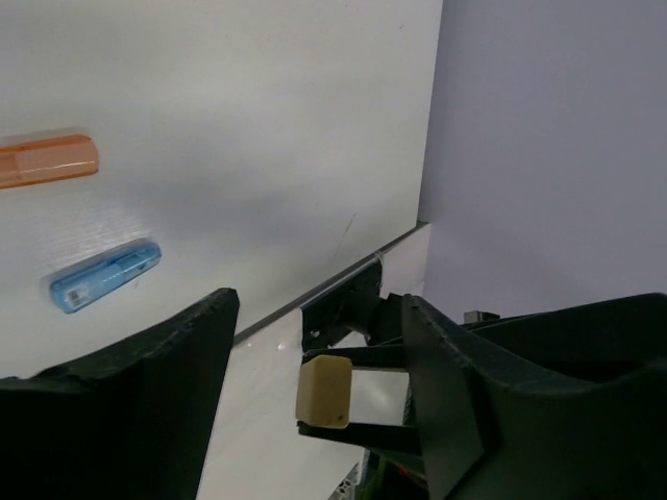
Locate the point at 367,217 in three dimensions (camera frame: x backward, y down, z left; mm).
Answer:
(-630, -56, -52)

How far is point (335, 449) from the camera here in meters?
0.788

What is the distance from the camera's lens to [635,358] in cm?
12.2

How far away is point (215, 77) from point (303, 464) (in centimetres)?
62.4

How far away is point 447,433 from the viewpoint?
0.289 ft

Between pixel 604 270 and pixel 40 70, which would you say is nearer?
pixel 40 70

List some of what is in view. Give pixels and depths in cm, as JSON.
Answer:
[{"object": "orange stick", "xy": [47, 159], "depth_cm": 25.8}, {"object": "light-blue stick", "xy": [104, 275], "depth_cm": 30.9}, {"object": "tan block", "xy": [324, 390], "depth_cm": 13.5}]

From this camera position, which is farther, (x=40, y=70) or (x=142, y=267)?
(x=142, y=267)

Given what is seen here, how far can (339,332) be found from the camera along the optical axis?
63.3 centimetres

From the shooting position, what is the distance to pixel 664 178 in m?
0.572

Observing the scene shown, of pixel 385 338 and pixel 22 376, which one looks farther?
pixel 385 338

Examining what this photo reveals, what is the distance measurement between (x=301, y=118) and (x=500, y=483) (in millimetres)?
433

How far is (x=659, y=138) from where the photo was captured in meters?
0.560

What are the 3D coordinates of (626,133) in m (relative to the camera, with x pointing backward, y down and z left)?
(-0.580, -0.172, -0.420)

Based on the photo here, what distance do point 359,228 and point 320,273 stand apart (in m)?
0.100

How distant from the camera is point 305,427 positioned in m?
0.144

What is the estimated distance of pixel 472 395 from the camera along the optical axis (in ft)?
0.235

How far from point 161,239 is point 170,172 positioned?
58 mm
